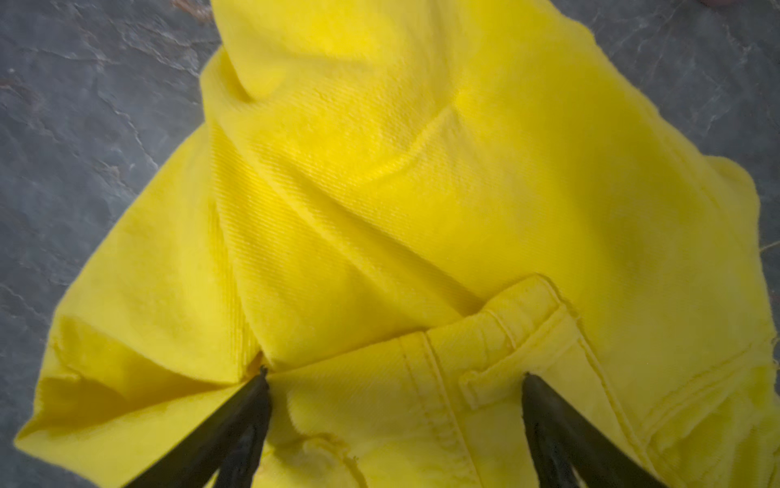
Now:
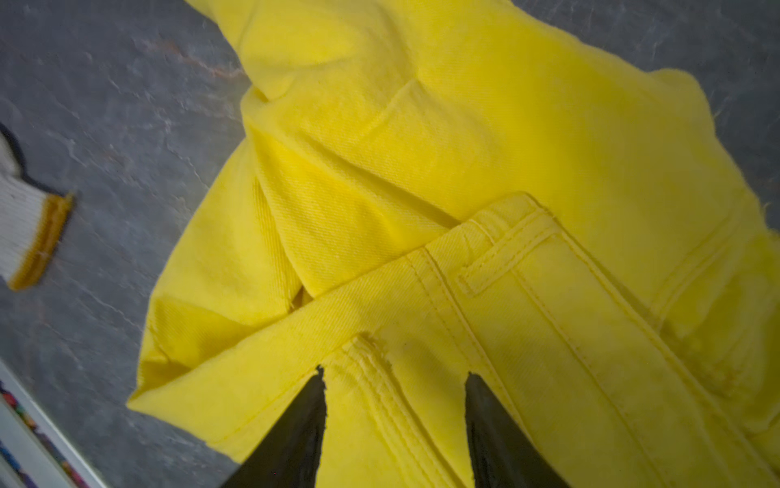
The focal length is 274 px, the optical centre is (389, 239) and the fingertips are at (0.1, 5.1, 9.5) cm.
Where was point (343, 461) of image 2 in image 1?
out of view
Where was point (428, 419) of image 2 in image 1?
out of view
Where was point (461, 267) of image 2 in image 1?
[471, 370]
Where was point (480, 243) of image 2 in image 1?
[499, 345]
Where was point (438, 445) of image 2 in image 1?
out of view
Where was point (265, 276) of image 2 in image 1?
[215, 329]
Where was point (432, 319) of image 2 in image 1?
[422, 430]
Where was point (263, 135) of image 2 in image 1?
[229, 143]
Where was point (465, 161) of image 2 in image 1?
[491, 227]
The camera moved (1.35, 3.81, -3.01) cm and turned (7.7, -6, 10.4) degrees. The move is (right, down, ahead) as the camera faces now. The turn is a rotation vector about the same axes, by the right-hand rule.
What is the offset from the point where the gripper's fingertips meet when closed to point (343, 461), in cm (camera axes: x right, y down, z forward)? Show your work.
In image 1: out of view, so can't triangulate
Estimated depth ≈ 11.9 cm
Right of the camera ≈ -2.0 cm
Down from the camera ≈ 9.0 cm
From the fingertips = (right, down, depth) − fingertips = (-2.0, 9.0, 11.9) − (0.1, 5.1, 9.5) = (-2.1, 3.9, 2.4) cm
If I closed now, would that point be between the fingertips? no
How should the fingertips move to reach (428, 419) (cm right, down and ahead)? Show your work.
In image 1: out of view, so can't triangulate
Estimated depth ≈ 11.9 cm
Right of the camera ≈ 1.7 cm
Down from the camera ≈ 7.3 cm
From the fingertips = (right, down, depth) − fingertips = (1.7, 7.3, 11.9) − (0.1, 5.1, 9.5) = (1.6, 2.2, 2.4) cm
If I closed now, would that point be between the fingertips? no
